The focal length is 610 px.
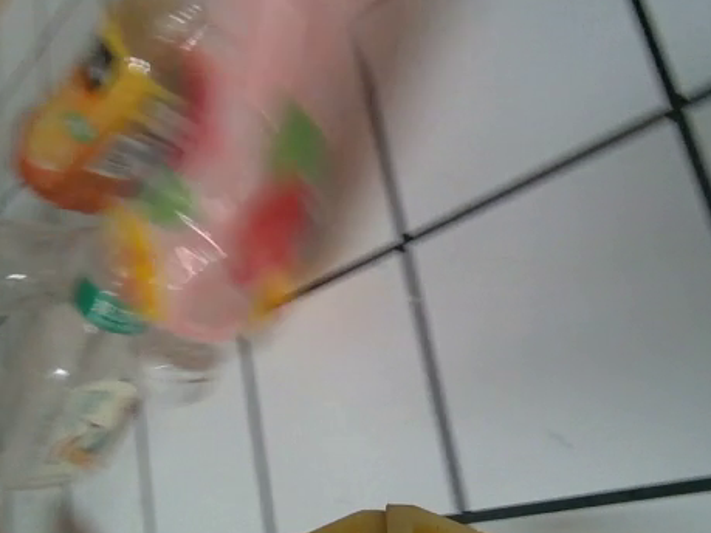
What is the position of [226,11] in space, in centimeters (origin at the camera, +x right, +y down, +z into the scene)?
(-3.8, -7.5, 18.7)

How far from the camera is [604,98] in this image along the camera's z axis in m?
0.19

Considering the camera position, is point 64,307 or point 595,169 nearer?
point 595,169

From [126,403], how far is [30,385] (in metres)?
0.05

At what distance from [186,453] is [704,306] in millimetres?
247

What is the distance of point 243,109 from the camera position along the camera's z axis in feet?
0.61

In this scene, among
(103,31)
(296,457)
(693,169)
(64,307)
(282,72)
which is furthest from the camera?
(64,307)

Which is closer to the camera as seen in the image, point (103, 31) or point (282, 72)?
point (282, 72)

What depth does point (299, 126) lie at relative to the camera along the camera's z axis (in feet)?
0.64

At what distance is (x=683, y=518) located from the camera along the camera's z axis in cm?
15.3

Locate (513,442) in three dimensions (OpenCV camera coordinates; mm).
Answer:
(50, 56, 189)

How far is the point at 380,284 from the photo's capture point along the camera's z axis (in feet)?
0.77

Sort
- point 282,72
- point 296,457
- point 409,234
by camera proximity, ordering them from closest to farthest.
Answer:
point 282,72, point 409,234, point 296,457

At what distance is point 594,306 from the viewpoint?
179 millimetres

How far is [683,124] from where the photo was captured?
0.17 meters

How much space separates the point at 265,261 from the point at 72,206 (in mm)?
193

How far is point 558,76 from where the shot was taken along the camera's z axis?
198 mm

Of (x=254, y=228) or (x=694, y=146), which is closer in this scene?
(x=694, y=146)

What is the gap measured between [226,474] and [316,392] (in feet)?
0.23

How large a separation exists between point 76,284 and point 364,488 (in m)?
0.18

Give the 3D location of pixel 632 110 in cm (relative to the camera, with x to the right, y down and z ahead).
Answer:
(8.1, -4.5, 18.0)

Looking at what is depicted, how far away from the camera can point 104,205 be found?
1.149ft

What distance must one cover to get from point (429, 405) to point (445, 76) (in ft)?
0.39
